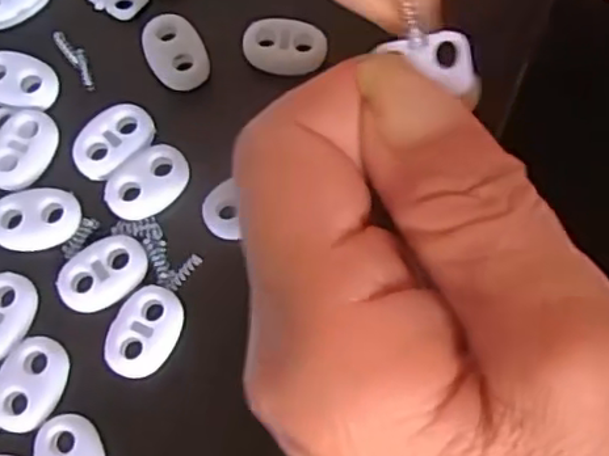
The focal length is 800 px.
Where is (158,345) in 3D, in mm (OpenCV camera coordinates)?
(-35, 28, 192)

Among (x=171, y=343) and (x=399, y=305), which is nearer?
(x=399, y=305)

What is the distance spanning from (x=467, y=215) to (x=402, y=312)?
0.062 feet

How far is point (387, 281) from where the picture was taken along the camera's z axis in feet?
0.404

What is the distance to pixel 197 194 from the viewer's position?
20.7 cm

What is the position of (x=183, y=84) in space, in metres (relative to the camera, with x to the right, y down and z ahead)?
(-0.033, -0.039, 0.215)

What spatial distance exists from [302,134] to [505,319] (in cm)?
4.5

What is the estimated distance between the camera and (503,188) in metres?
0.126

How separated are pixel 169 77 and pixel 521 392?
13.8 cm

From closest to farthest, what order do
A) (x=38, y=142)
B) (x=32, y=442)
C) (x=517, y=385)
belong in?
(x=517, y=385), (x=32, y=442), (x=38, y=142)

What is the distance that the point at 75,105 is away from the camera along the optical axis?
0.706 feet

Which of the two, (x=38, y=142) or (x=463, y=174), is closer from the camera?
(x=463, y=174)

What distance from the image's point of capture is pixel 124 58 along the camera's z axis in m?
0.218

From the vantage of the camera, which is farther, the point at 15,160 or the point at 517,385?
the point at 15,160

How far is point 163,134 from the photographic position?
0.211 meters

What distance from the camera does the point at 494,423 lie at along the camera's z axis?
0.372 feet

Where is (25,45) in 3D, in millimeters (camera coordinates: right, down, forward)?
(-76, -50, 218)

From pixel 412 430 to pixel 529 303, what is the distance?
2.5 centimetres

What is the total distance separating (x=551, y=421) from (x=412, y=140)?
51mm

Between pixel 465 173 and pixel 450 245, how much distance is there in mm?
12

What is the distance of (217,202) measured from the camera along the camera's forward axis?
20.3 centimetres

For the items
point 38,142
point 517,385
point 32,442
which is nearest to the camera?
point 517,385

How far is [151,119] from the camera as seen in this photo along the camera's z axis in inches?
8.32
